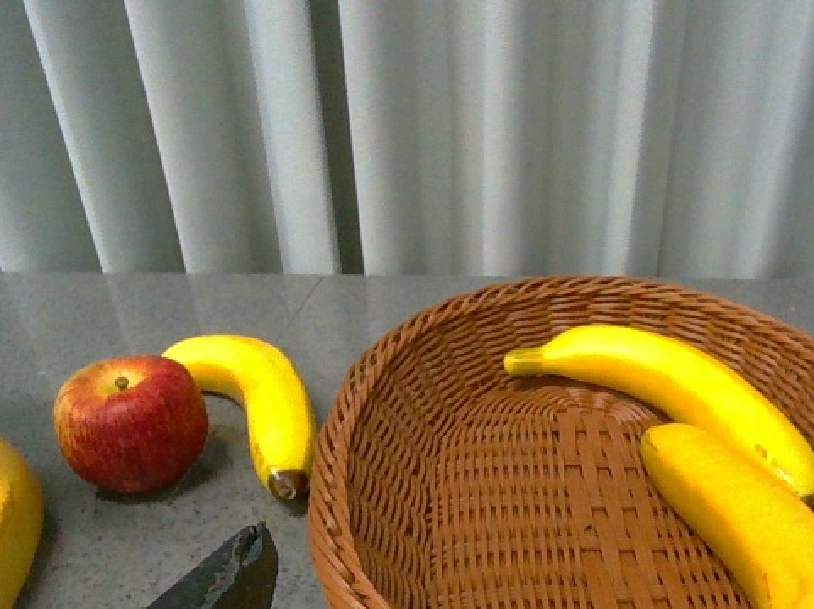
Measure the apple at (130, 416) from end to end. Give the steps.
Real size ≈ 7.2 cm
Edges: (130, 356), (130, 493)
Size in pixels = 493 − 356 = 137 px
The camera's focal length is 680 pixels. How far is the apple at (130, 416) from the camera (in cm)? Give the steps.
Distance = focal length × real size / size in pixels = 680 × 7.2 / 137 = 35.7 cm
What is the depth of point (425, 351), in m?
0.385
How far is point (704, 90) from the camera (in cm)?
58.3
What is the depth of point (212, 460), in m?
0.380
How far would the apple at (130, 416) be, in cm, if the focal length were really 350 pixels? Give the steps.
Distance = focal length × real size / size in pixels = 350 × 7.2 / 137 = 18.4 cm
